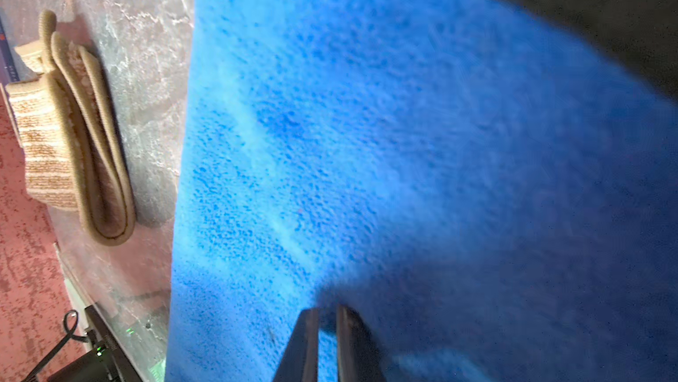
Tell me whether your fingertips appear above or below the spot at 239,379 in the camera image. The fingertips appear above the spot at 239,379 in the camera image.
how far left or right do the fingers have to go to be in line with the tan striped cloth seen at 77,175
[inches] Approximately 6.4 in to the left.
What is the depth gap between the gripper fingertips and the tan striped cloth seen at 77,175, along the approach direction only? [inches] 4.1 in forward.
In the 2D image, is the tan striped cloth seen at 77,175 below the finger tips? No.
